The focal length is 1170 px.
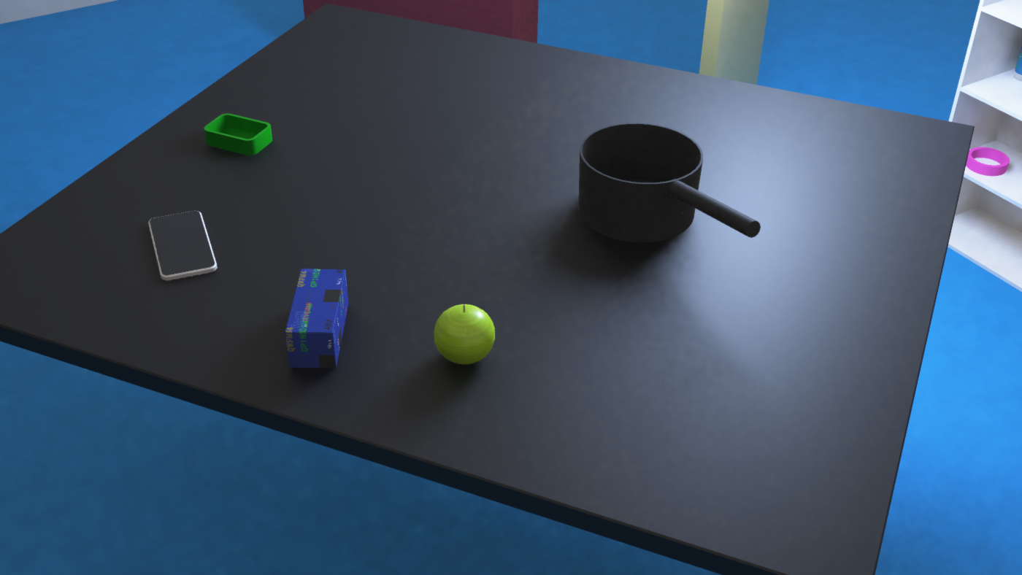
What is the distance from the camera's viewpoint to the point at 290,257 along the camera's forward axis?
157.3 centimetres

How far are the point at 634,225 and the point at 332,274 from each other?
0.421 meters

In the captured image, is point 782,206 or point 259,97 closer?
point 782,206

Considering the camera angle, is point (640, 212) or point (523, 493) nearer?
point (523, 493)

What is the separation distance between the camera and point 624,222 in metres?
1.597

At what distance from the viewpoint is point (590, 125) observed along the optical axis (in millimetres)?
1882

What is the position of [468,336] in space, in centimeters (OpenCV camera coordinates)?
(-4.9, 5.6, 135.5)

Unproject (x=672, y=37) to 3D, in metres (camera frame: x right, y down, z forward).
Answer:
(0.521, -0.806, 3.786)

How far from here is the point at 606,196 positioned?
1587mm

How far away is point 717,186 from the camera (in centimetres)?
173.4

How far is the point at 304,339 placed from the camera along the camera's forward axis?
4.472ft

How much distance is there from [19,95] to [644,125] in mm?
2378

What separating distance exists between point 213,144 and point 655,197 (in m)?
0.701

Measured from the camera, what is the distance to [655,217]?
1.589 metres

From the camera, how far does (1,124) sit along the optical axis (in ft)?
10.708

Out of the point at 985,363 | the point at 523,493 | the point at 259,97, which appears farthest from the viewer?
the point at 985,363

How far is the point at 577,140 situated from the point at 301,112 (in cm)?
45.1

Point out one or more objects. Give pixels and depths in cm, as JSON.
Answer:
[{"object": "pot", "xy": [646, 201], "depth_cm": 157.1}, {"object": "tray", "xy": [238, 134], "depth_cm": 183.7}]
